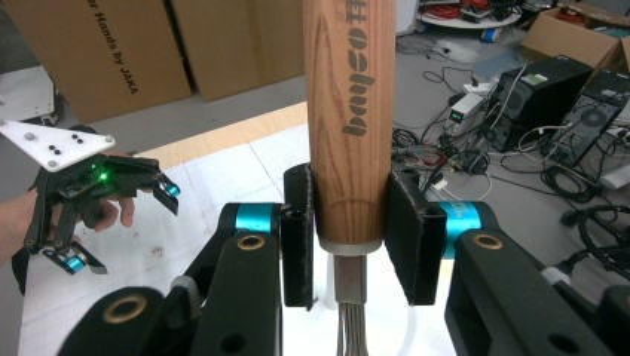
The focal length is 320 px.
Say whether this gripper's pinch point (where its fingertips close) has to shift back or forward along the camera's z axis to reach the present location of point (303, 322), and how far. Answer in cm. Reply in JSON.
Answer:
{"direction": "forward", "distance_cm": 27.3}

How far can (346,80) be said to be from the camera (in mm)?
81

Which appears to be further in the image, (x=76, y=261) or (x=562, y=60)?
(x=562, y=60)

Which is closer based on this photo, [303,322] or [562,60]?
[303,322]

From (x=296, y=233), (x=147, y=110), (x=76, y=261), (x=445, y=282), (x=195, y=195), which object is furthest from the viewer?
(x=147, y=110)

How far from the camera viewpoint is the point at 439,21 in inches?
93.02

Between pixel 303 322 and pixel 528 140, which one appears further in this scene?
pixel 528 140

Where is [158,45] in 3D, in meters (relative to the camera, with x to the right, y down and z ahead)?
(-0.832, -0.705, 1.709)

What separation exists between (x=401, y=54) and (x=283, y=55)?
87.8 centimetres

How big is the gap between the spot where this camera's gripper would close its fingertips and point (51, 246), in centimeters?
32.5

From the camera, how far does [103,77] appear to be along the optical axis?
5.505ft

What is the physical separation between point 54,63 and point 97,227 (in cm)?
161.5

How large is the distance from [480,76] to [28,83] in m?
2.819

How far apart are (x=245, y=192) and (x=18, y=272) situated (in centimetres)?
34.2

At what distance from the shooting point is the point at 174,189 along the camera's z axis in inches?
14.97

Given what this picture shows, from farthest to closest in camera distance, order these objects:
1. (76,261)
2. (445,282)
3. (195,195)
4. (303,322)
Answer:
(195,195), (445,282), (303,322), (76,261)

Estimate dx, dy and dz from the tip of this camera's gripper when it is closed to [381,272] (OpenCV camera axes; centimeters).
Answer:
(7.9, 11.9, 31.5)

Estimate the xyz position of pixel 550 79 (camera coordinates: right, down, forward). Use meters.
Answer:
(0.979, -0.408, 1.330)

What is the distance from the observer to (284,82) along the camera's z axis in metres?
2.113

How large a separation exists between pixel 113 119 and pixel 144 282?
1.754 meters

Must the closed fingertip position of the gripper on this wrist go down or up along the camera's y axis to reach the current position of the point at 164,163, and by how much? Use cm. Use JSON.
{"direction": "up", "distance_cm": 3.3}

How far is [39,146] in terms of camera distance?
30.3 centimetres

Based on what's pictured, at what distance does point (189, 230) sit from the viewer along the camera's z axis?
1.626 feet

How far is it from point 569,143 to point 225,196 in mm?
1521

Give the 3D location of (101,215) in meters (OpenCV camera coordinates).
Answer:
(-0.269, 0.049, 0.405)

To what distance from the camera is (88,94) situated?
5.559ft

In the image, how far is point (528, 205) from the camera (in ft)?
4.353
